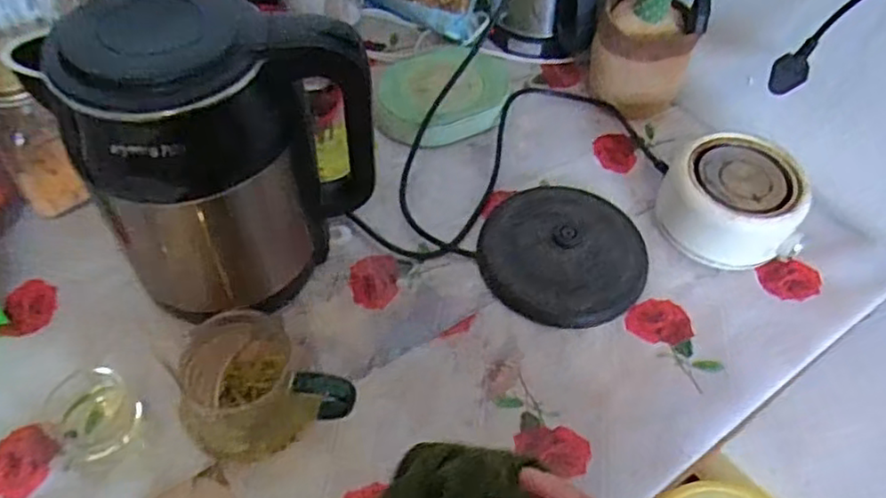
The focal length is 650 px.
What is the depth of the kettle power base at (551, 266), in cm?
58.5
